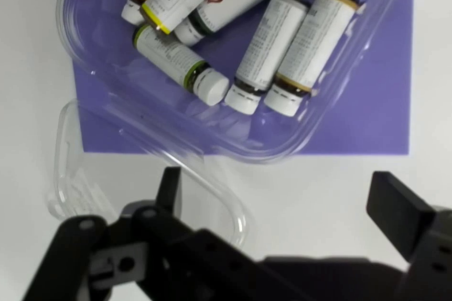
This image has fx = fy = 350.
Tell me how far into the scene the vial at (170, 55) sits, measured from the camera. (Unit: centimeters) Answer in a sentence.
Measured from the camera, the vial at (170, 55) is 24.1 cm away.

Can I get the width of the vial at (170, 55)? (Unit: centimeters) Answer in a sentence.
The vial at (170, 55) is approximately 2.4 cm in width.

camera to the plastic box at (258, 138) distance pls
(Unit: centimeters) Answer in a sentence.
From the lens, the plastic box at (258, 138) is about 25.8 cm away.

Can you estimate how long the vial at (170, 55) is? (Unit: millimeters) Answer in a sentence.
The real-world length of the vial at (170, 55) comes to approximately 81 mm.

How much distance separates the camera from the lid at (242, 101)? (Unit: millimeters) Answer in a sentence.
The z-distance from the camera to the lid at (242, 101) is 234 mm.

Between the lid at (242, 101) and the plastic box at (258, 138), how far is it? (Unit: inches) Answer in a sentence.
The estimated distance from the lid at (242, 101) to the plastic box at (258, 138) is 1.4 in.

